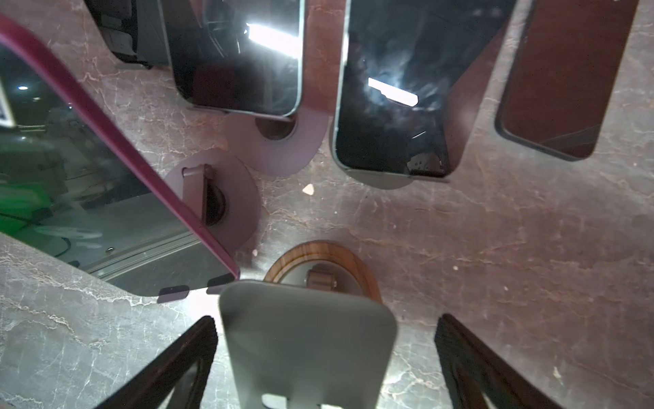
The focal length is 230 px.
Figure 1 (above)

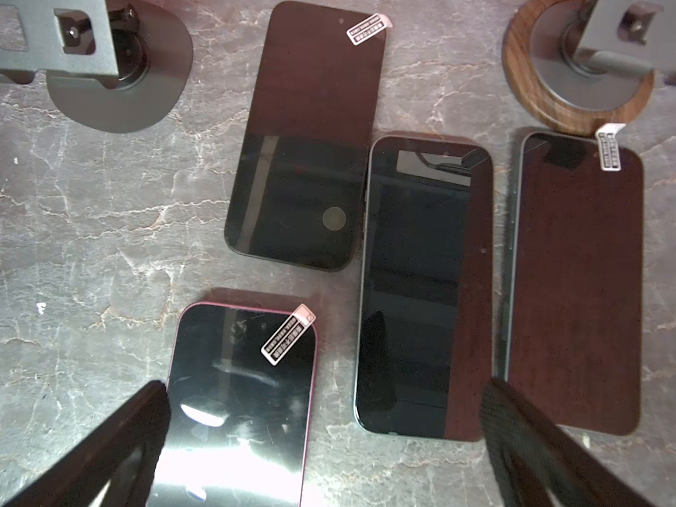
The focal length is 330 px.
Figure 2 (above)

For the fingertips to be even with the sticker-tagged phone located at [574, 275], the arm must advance eight centimetres.
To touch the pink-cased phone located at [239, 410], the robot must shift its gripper four centimetres left, six centimetres down and four centimetres forward.
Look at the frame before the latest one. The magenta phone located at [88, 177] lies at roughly eight centimetres from the camera.
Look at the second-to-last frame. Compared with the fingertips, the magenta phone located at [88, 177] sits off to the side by eight centimetres left.
